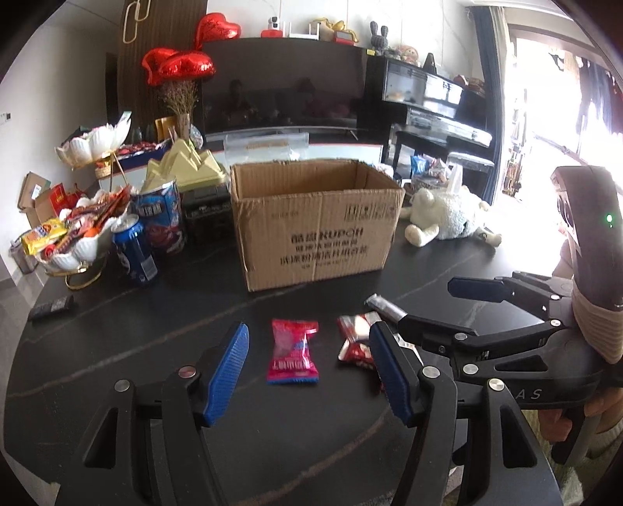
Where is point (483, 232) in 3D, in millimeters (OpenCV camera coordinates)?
(460, -84, 504)

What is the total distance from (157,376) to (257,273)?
19.9 cm

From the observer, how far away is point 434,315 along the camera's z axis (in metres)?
0.329

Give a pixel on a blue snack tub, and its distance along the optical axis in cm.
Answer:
[162, 218], 35.9 cm

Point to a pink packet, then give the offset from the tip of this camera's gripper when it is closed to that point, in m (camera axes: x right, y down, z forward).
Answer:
[292, 352], offset (-0.017, 0.064, 0.124)

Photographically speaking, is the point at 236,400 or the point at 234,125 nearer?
the point at 236,400

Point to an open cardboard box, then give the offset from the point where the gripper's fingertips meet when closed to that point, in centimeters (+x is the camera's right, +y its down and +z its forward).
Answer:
(315, 222), offset (1.0, -8.8, 17.0)

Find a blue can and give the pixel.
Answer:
(134,253)

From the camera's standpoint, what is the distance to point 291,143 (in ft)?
1.686

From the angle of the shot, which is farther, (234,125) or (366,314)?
(234,125)

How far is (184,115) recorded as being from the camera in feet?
3.867

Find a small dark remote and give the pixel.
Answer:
(51, 308)

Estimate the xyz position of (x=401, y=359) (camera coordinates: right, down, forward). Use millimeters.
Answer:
(36, 37, 83)

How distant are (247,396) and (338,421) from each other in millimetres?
103

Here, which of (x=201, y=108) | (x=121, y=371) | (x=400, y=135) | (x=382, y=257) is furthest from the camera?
(x=400, y=135)

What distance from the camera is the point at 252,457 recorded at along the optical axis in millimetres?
175

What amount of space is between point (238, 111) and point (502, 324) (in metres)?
1.743

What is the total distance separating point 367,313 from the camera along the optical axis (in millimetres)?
331

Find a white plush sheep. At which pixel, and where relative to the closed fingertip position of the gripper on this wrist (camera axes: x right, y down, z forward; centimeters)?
[448,218], offset (30.9, -13.7, 32.7)

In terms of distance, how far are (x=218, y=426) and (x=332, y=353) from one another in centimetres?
16.1

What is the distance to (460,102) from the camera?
1.520 meters

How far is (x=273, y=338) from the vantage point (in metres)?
0.294

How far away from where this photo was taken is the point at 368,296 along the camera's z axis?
1.174ft
